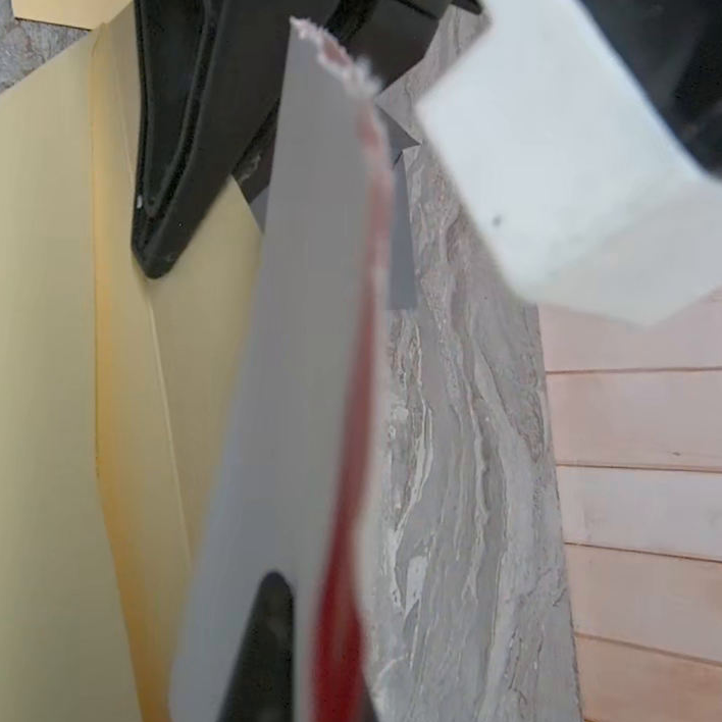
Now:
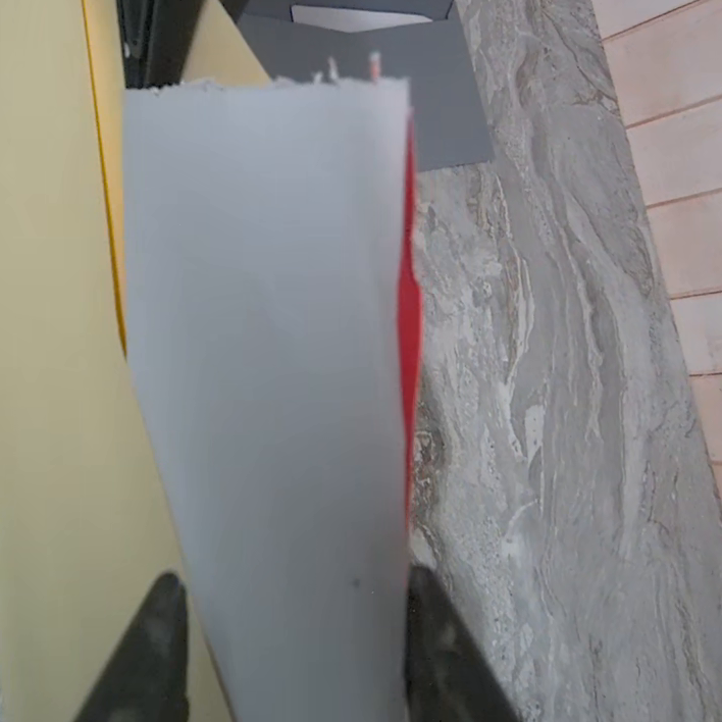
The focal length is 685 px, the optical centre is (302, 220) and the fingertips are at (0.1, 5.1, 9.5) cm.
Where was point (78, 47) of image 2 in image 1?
[84, 177]
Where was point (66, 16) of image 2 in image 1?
[77, 146]
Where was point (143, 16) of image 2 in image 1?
[164, 183]
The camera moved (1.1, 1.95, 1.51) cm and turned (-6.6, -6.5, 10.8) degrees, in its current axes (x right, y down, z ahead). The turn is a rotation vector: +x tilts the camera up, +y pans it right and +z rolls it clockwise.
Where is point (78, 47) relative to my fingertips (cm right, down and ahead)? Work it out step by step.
In image 1: (84, 177)
Lens distortion: small, but non-square pixels can throw off triangulation
Estimated depth ≈ 15.0 cm
Right of the camera ≈ -4.9 cm
Down from the camera ≈ -3.5 cm
Offset = (right, down, depth) - fingertips = (-4.9, -3.5, 15.0) - (0.1, 5.1, 9.5) = (-5.0, -8.6, 5.5) cm
If I closed now, would that point be between the fingertips? no
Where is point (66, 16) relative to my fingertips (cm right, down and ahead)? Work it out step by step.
In image 1: (77, 146)
Lens distortion: small, but non-square pixels can throw off triangulation
Estimated depth ≈ 15.4 cm
Right of the camera ≈ -5.3 cm
Down from the camera ≈ -4.3 cm
Offset = (right, down, depth) - fingertips = (-5.3, -4.3, 15.4) - (0.1, 5.1, 9.5) = (-5.4, -9.4, 5.9) cm
If I closed now, would that point be between the fingertips? no
